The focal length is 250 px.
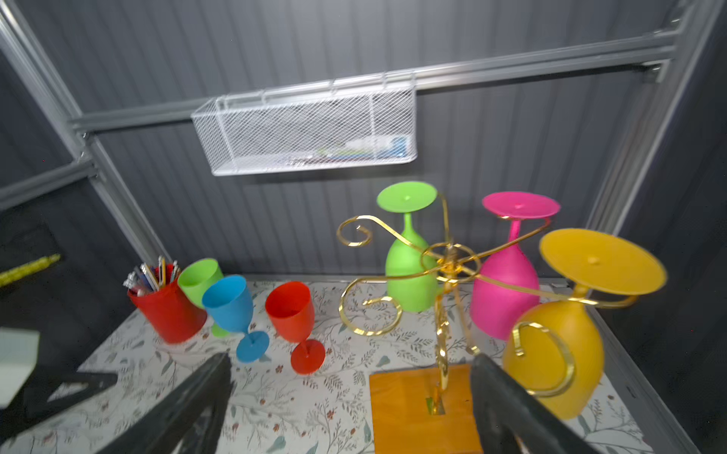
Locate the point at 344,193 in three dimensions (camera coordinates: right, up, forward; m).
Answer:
(-0.015, 0.063, 0.623)

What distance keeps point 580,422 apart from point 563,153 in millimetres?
431

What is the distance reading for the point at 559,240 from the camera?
23.3cm

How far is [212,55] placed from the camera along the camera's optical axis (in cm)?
51.0

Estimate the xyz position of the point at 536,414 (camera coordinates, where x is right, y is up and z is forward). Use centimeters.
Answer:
(4.7, -4.6, 6.4)

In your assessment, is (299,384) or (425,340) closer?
(299,384)

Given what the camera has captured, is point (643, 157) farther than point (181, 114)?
No

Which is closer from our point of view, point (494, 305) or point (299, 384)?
point (494, 305)

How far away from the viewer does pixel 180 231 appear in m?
0.789

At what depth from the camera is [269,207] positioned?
2.234ft

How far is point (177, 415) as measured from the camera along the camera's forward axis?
0.219 ft

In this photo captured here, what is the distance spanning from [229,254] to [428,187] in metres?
0.682

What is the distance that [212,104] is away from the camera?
52.0 centimetres

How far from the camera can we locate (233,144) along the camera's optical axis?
17.98 inches

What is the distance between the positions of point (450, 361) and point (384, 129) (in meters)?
0.431

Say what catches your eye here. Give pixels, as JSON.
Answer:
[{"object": "lime glass", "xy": [409, 290]}, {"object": "pink glass", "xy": [507, 299]}, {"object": "yellow-orange glass", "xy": [551, 354]}]

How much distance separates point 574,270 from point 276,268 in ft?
2.399

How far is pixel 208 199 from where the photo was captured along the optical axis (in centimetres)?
70.4
